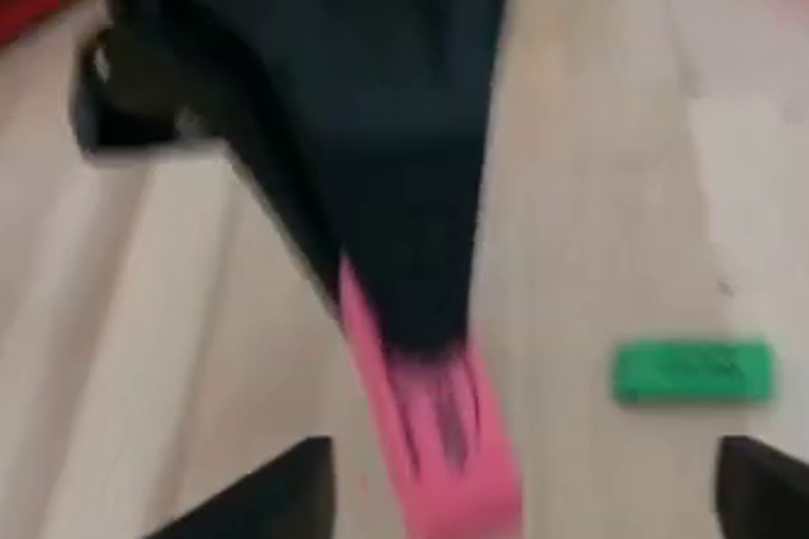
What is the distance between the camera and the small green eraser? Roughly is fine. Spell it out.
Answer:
two hundred forty-five millimetres
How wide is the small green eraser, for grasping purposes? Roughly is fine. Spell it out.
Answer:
twenty-one millimetres
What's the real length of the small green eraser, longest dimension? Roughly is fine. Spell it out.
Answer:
forty-eight millimetres
